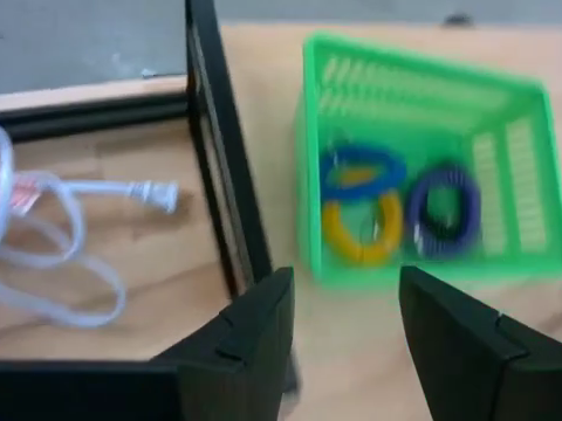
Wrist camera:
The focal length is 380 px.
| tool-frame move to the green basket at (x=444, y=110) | 0.071 m to the right; 0.035 m up; 0.153 m forward. |
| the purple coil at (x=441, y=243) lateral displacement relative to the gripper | 0.070 m to the right. |
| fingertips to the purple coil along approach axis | 0.125 m. |
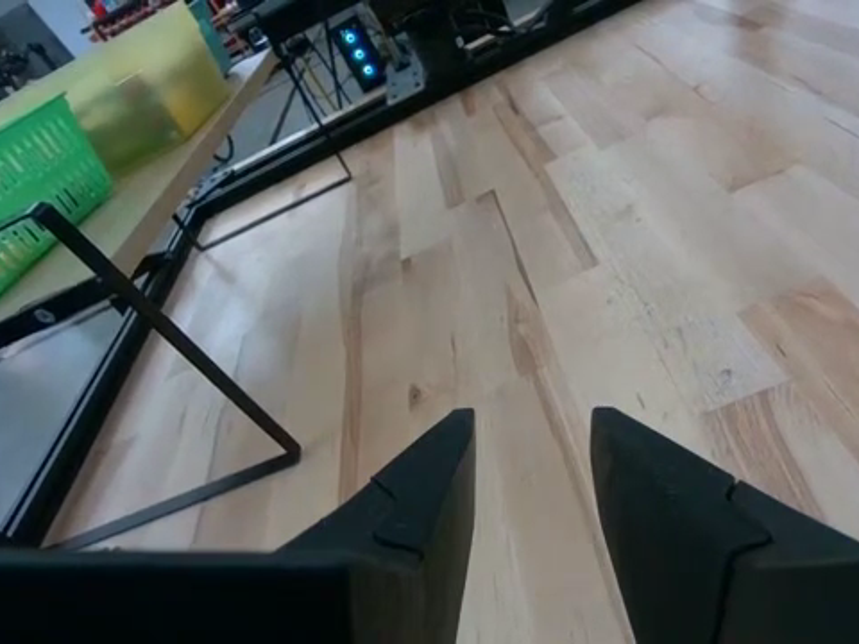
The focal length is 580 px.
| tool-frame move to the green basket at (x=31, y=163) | 0.223 m to the left; 0.036 m up; 0.183 m forward. |
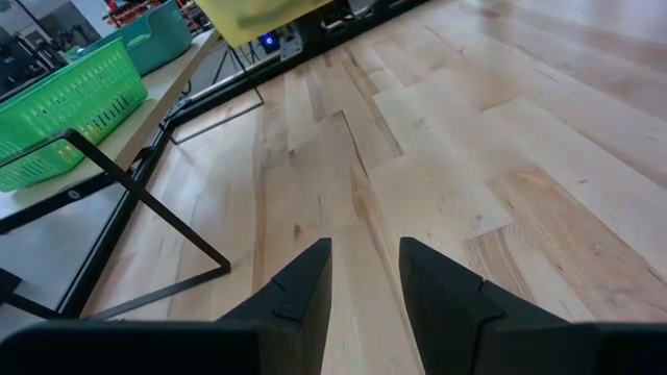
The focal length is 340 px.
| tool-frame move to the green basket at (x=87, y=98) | 0.221 m to the left; 0.032 m up; 0.193 m forward. |
